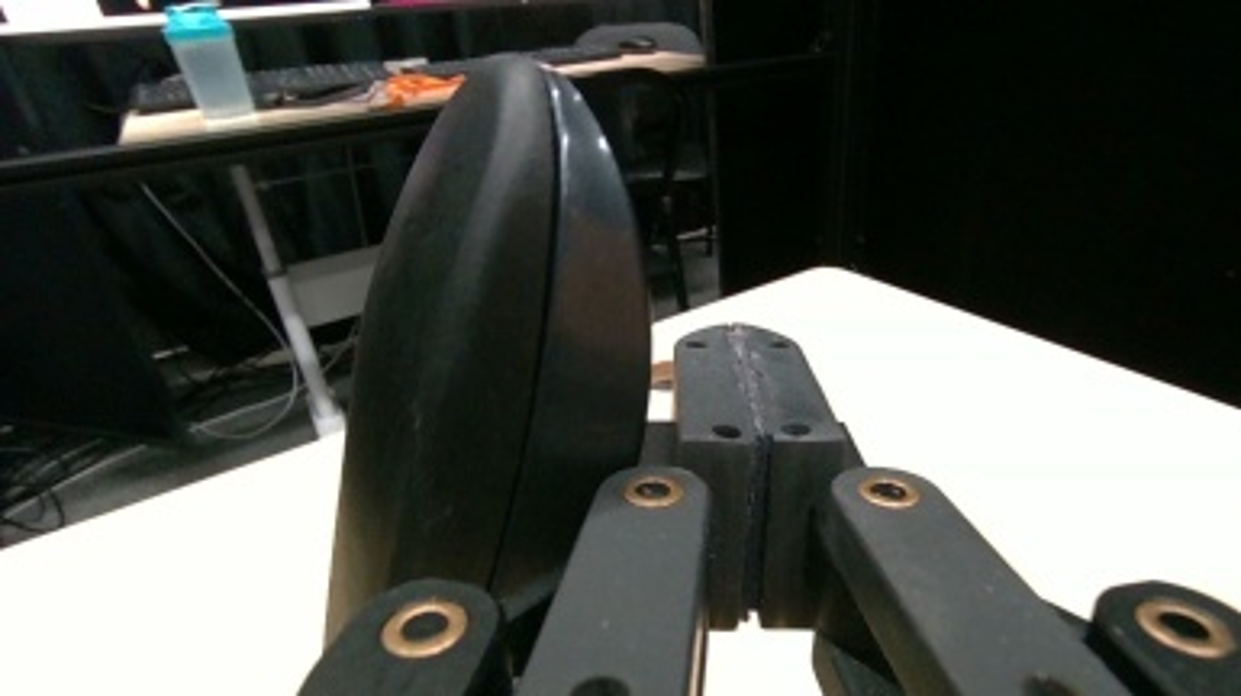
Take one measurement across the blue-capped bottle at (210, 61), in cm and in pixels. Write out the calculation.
Real span ≈ 8.5 cm
Opposite edges: (183, 70), (238, 53)
Span in pixels = √((238 - 183)² + (70 - 53)²) = 58 px
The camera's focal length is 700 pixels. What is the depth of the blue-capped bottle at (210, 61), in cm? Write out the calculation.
Depth = focal length × real span / span in pixels = 700 × 8.5 / 58 = 102.6 cm
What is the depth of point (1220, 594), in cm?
32.0
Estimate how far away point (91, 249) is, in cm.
120.6
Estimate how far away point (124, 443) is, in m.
1.567
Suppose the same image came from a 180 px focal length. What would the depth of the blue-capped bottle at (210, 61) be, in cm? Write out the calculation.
Depth = focal length × real span / span in pixels = 180 × 8.5 / 58 = 26.4 cm
